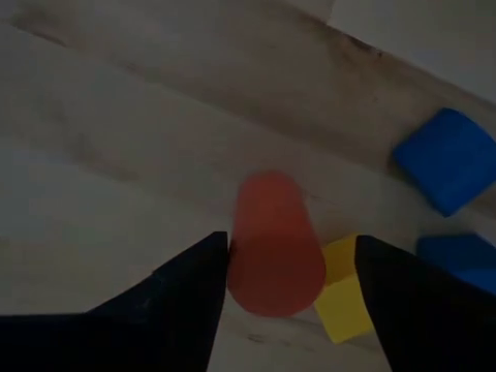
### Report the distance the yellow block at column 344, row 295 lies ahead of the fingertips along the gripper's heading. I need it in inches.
0.9 inches

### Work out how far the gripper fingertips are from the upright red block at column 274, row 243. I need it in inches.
0.4 inches

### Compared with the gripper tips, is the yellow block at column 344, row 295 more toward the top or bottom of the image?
bottom

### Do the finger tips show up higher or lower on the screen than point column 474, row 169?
lower

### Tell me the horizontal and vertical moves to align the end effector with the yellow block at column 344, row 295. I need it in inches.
right by 1.0 inches, then down by 1.5 inches

